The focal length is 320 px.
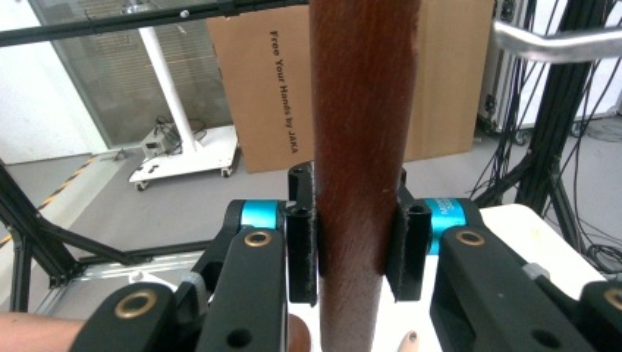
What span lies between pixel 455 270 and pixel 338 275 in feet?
0.12

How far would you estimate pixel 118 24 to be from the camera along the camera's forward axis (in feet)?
3.08

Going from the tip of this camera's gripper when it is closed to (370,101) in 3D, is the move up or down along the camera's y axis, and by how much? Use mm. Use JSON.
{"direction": "up", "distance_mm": 22}

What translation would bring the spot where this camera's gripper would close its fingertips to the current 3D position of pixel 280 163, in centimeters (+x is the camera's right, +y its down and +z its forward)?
(-20.2, -7.8, 192.1)

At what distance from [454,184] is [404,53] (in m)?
1.83

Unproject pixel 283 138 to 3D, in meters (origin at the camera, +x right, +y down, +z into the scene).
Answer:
(-0.167, -0.220, 1.946)

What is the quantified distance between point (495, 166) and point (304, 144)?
1.07 metres

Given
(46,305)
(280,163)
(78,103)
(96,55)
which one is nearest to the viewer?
(46,305)

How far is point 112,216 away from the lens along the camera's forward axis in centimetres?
188.8

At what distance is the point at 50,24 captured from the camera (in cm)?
94.1

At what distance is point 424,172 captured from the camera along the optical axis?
1866 millimetres

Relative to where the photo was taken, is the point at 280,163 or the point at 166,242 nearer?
the point at 166,242

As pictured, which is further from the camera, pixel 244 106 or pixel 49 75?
pixel 49 75

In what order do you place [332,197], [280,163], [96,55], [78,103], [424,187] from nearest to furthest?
[332,197] < [424,187] < [280,163] < [96,55] < [78,103]

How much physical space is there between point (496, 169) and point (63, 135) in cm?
313.1

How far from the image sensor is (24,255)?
1.26m

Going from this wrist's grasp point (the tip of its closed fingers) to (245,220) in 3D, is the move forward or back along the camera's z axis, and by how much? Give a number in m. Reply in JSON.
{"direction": "back", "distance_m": 0.029}

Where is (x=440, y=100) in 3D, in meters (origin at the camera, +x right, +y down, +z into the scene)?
(0.735, -0.422, 1.805)

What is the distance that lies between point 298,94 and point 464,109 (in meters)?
0.97

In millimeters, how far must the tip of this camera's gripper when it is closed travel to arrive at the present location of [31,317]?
424

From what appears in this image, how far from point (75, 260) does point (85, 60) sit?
5.229ft

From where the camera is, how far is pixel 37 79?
2379mm

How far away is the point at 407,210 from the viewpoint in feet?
0.26

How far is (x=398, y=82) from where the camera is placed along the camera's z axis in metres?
0.07

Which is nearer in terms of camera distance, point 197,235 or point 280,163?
point 197,235

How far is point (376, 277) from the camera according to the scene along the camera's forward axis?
3.68 inches

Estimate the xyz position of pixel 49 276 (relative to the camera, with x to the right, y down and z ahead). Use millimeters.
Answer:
(-1176, 457, 1419)
